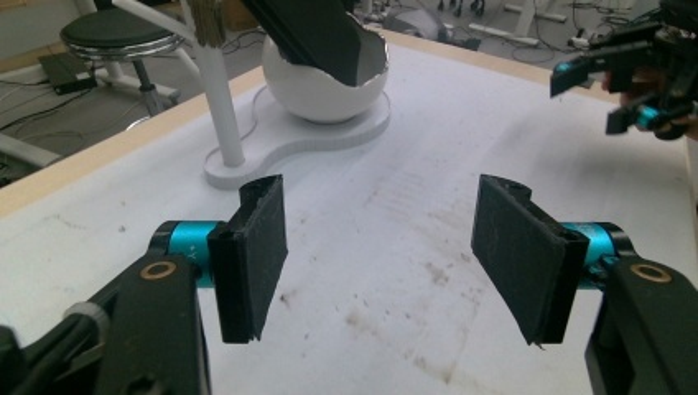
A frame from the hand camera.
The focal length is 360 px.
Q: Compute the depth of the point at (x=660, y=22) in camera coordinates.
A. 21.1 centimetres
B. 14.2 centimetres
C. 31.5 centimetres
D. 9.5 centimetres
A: C
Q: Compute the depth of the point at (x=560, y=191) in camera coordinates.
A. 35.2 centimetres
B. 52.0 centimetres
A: A
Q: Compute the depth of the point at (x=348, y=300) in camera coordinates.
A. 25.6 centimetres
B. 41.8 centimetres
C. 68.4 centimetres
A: A
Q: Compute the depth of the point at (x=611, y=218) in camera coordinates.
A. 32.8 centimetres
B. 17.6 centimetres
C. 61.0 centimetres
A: A
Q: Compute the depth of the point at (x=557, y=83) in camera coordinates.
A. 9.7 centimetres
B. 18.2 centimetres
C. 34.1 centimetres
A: C
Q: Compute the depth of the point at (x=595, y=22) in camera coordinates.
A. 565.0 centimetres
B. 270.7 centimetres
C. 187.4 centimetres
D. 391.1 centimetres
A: B
